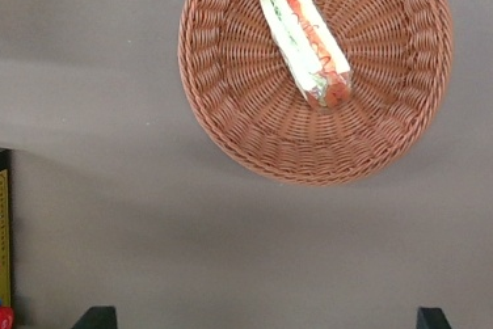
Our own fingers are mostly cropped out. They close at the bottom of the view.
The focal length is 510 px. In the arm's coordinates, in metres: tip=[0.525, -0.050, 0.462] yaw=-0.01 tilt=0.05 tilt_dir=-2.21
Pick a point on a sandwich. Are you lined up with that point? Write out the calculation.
Sandwich: at (307, 42)
Going straight down, the gripper lands at: (307, 118)
Offset right in the image ~ 0.004 m
Offset up in the image ~ 0.088 m
Image right, in the arm's axes = (cos(yaw), sin(yaw)) = (cos(-0.01), sin(-0.01)) = (1.000, -0.010)
Image up, in the arm's axes = (-sin(yaw), cos(yaw)) = (0.010, 1.000)
Move = offset right * image right + offset up * image up = 0.004 * (1.000, -0.010) + 0.088 * (0.010, 1.000) = (0.005, 0.088) m
New position = tip + move = (0.525, -0.050) + (0.005, 0.088) = (0.530, 0.038) m
Length of the move = sqrt(0.005**2 + 0.088**2) = 0.088 m
Lined up (within 0.02 m)? 0.088 >= 0.02, so no
